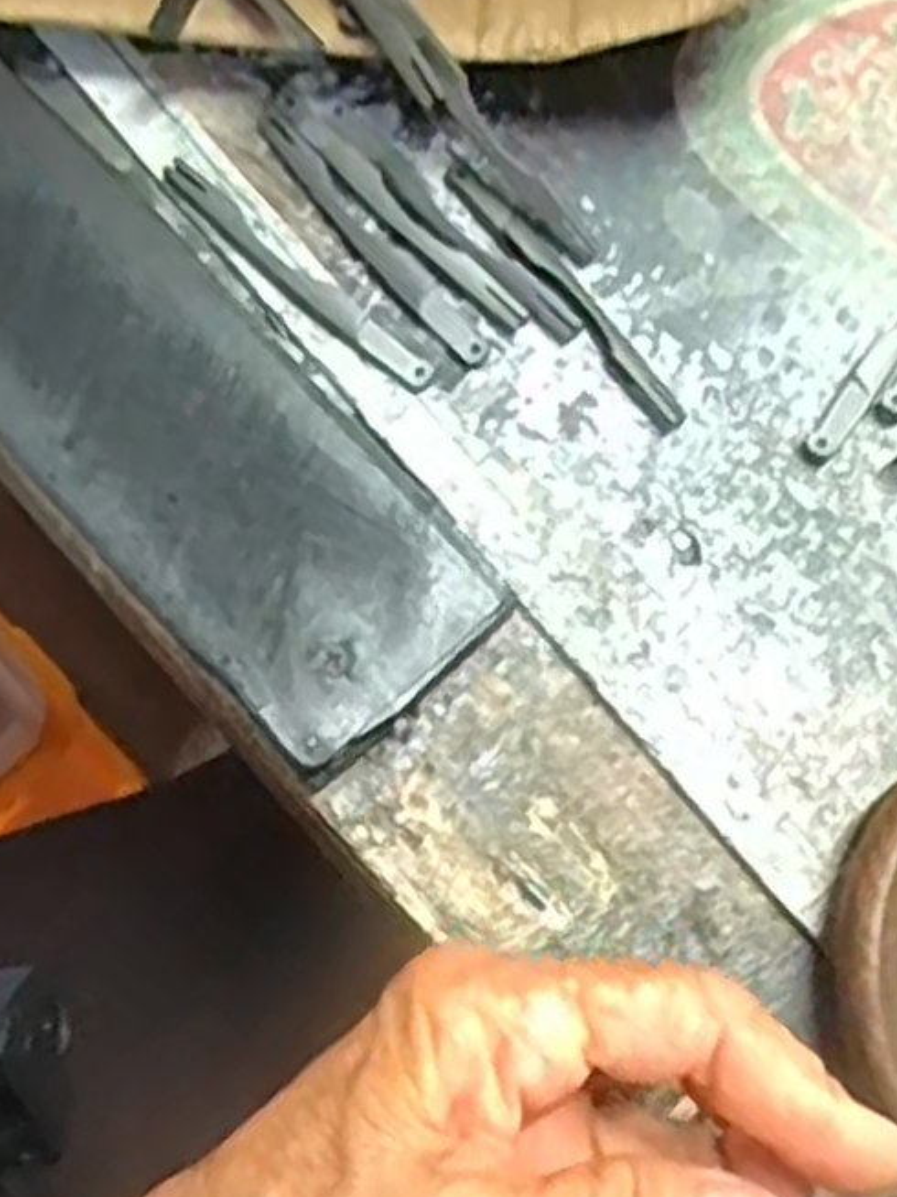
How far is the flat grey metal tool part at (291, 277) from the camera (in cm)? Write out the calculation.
Edges: (163, 169), (427, 386)
Physical size ≈ 7.7 cm
Apparent size = √((427 - 163)² + (386 - 169)²) = 342 px
Focal length ≈ 1360 px
Depth = focal length · physical size / apparent size = 1360 · 7.7 / 342 = 30.6 cm
